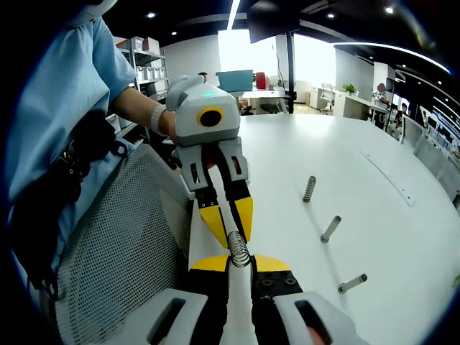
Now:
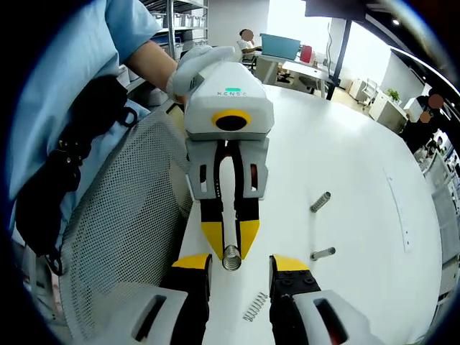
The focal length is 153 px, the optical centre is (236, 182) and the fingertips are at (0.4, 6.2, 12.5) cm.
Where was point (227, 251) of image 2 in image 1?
[230, 239]
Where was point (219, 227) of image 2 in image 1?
[217, 212]
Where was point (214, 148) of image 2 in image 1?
[199, 150]
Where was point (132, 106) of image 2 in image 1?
[122, 140]
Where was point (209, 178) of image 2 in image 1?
[200, 173]
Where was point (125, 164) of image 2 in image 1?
[121, 191]
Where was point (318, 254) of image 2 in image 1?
[326, 235]
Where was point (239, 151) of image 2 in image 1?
[220, 149]
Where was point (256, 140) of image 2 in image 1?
[231, 138]
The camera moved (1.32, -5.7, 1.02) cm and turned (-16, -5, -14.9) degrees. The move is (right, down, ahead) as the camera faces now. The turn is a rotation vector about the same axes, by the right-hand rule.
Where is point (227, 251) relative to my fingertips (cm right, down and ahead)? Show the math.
Same point in image 1: (230, 239)
Lens distortion: small
Corrected for the turn = (230, 239) rotated by (16, 5, 14.9) degrees = (235, 193)
Parallax in y = 193 − 251 = -58 px
Pixels from centre = 193 − 182 = 11 px
Depth = (focal length × move down − pixels from centre × move ahead) ÷ parallax = (153 × (-5.7) − 11 × 1.02) ÷ (-58) = (-872.1 − 11.22) ÷ (-58) = -883.32 ÷ (-58) = 15.2 cm
Right of the camera ≈ -1.0 cm
Down from the camera ≈ 7.4 cm
From the fingertips = (right, down, depth) − fingertips = (-1.0, 7.4, 15.2) − (0.4, 6.2, 12.5) = (-1.4, 1.2, 2.7) cm
Is that point where the fingertips would close? no
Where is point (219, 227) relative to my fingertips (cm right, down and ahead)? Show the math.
Same point in image 1: (217, 212)
Lens distortion: small
Corrected for the turn = (217, 212) rotated by (16, 5, 14.9) degrees = (229, 165)
Parallax in y = 165 − 227 = -62 px
Pixels from centre = 165 − 182 = -17 px
Depth = (focal length × move down − pixels from centre × move ahead) ÷ parallax = (153 × (-5.7) − (-17) × 1.02) ÷ (-62) = (-872.1 − (-17.34)) ÷ (-62) = -854.76 ÷ (-62) = 13.8 cm
Right of the camera ≈ -1.6 cm
Down from the camera ≈ 4.2 cm
From the fingertips = (right, down, depth) − fingertips = (-1.6, 4.2, 13.8) − (0.4, 6.2, 12.5) = (-2.0, -2.0, 1.3) cm
Is that point where the fingertips would close? no
